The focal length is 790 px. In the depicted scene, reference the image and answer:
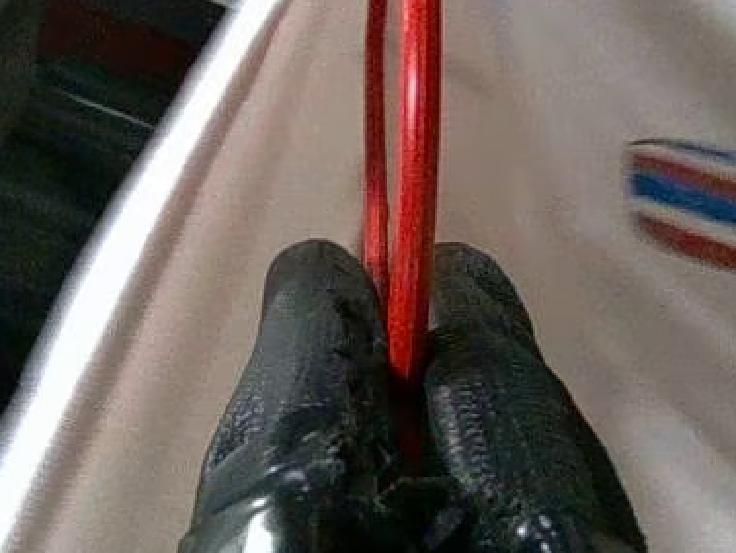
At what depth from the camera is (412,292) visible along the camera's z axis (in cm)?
7.4

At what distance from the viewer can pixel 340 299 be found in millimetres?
73

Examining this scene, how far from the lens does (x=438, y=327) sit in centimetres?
7.4

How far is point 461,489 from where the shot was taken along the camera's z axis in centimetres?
6.2
